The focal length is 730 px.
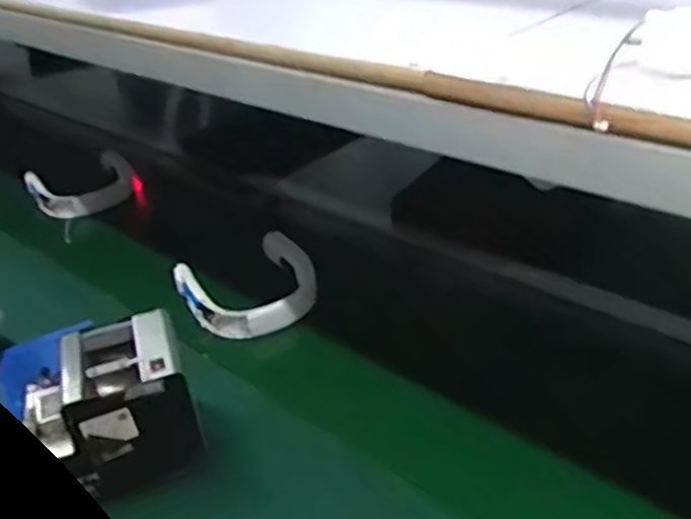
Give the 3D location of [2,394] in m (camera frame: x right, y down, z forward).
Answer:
(-0.474, 0.187, 1.009)

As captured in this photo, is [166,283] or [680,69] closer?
[680,69]

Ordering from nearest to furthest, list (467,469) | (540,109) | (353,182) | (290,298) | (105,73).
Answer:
(540,109) < (467,469) < (290,298) < (105,73) < (353,182)

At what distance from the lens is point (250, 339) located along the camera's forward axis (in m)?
1.064

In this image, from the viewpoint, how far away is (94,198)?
1435mm

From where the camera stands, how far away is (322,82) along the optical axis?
1.954 feet

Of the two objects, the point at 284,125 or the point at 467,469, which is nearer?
the point at 467,469

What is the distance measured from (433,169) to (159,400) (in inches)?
28.79

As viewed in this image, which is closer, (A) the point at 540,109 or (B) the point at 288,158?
(A) the point at 540,109

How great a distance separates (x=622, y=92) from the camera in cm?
49.5

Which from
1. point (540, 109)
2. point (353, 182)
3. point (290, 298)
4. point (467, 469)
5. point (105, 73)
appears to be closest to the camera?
point (540, 109)

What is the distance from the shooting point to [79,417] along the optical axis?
75.0 cm

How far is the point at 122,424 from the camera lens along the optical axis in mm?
768

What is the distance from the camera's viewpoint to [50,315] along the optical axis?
42.00 inches

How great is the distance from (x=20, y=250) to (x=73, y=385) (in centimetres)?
65.9

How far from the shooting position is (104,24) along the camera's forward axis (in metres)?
0.778

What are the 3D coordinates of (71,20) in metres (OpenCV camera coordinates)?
(-0.308, -0.268, 0.822)

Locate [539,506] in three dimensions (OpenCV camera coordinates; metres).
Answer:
(0.217, 0.276, 0.817)

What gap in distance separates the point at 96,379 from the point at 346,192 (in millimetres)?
955

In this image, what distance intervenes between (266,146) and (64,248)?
51.6 centimetres

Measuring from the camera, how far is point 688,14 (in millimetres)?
476

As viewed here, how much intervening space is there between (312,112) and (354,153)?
1068 millimetres

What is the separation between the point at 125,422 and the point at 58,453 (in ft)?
0.287
